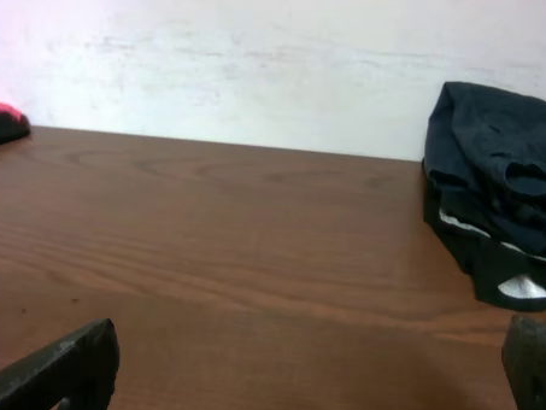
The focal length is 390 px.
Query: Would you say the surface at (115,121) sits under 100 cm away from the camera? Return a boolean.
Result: True
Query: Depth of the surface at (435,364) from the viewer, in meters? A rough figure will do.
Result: Approx. 0.28 m
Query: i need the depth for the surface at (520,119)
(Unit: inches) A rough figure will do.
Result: Approx. 17 in
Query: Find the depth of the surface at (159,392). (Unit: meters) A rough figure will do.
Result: Approx. 0.27 m
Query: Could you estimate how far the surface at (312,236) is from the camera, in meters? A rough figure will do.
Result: Approx. 0.42 m
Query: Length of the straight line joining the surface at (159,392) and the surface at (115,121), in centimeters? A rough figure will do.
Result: Approx. 52 cm
